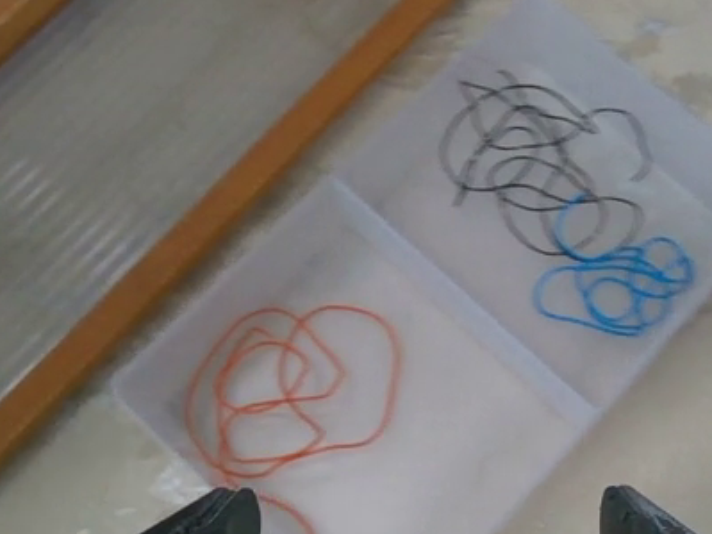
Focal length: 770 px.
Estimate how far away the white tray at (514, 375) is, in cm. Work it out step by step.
Real size ~ 17.4 cm
Edges: (332, 176), (588, 428)
Size in the image = sqrt((588 - 332)**2 + (428 - 176)**2) = 359 px
Distance from the camera = focal length * real size / size in the image = 770 * 17.4 / 359 = 37.3 cm
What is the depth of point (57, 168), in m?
0.425
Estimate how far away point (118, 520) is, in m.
0.390
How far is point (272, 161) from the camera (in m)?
0.407
